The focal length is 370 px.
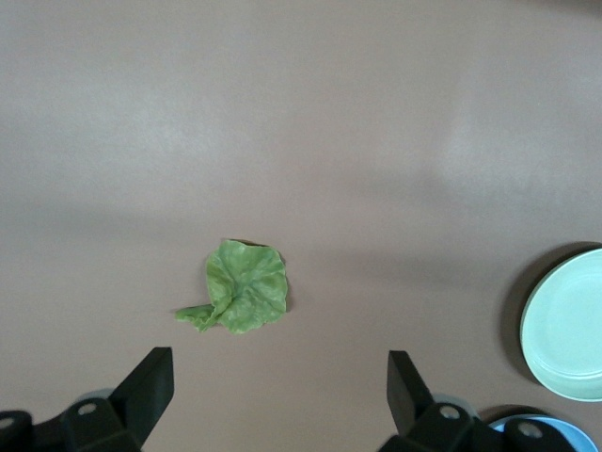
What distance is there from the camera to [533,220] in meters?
0.431

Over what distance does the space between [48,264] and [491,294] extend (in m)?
0.535

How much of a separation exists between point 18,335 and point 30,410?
0.102m

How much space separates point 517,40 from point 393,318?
0.344 metres

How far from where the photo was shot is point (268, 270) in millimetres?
430

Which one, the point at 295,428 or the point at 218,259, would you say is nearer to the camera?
the point at 218,259

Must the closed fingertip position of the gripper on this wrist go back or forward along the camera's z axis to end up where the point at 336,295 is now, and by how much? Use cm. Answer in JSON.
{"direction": "forward", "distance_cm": 27.9}

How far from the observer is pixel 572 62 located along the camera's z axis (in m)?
0.399

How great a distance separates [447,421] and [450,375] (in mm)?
416

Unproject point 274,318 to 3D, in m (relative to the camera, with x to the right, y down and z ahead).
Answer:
(-0.036, 0.107, 0.442)

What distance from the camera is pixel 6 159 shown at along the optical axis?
404 millimetres

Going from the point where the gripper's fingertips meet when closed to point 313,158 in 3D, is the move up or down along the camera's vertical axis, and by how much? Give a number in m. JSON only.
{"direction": "up", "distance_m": 0.143}

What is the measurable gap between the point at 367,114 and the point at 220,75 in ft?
0.544

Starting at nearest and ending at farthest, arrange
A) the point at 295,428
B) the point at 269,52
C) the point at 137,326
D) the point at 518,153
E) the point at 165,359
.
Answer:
the point at 165,359 → the point at 269,52 → the point at 518,153 → the point at 137,326 → the point at 295,428

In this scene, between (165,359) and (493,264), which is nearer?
(165,359)

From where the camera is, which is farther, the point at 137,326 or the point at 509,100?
the point at 137,326

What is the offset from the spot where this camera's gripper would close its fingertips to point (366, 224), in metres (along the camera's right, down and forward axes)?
(0.083, -0.069, 0.263)

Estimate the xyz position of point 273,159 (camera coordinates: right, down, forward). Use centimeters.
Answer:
(-3.5, -7.9, 41.1)

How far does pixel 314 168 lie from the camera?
41.4 centimetres

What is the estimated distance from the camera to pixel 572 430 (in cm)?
46.2

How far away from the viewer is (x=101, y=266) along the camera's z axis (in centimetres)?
43.0

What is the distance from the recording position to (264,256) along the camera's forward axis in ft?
1.401

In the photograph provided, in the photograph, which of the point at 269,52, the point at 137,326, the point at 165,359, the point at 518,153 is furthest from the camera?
the point at 137,326

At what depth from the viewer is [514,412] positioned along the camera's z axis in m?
0.477

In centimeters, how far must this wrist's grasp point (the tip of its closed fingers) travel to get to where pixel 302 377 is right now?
32.3

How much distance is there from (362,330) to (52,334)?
382 millimetres

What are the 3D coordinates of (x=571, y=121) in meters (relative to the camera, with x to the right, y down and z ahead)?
(0.304, -0.124, 0.411)
